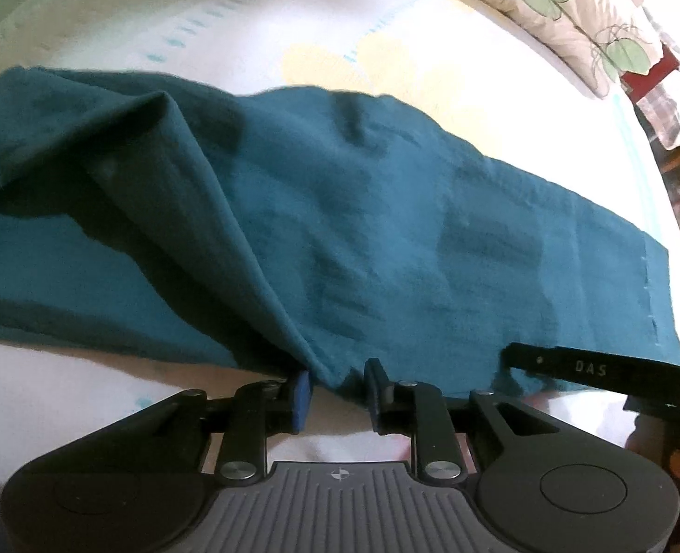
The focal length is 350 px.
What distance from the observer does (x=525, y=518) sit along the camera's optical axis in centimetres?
4.2

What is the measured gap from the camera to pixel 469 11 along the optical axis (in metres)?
0.452

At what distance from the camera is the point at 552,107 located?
38.7 centimetres

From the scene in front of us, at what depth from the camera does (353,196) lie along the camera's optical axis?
16.1 cm

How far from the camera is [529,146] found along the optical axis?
1.006 feet

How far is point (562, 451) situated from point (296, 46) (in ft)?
1.030

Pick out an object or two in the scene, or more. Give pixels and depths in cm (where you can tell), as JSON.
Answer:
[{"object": "white sheet", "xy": [231, 29], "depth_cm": 23.5}, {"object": "leaf-patterned cushion", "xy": [570, 20]}]

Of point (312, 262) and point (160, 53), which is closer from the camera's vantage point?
point (312, 262)

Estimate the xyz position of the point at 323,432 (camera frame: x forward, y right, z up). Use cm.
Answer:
(15.4, -0.8, -7.4)

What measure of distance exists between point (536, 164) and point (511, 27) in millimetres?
475

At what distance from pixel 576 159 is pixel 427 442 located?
17.12 inches

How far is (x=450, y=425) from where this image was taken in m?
0.074

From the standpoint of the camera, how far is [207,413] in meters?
0.080

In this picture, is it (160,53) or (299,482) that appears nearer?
(299,482)

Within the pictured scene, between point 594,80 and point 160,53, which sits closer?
point 160,53

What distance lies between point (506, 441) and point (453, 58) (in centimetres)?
40.5

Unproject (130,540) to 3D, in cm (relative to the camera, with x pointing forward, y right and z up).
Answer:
(3.6, -3.4, -4.2)

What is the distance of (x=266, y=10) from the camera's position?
0.855 feet
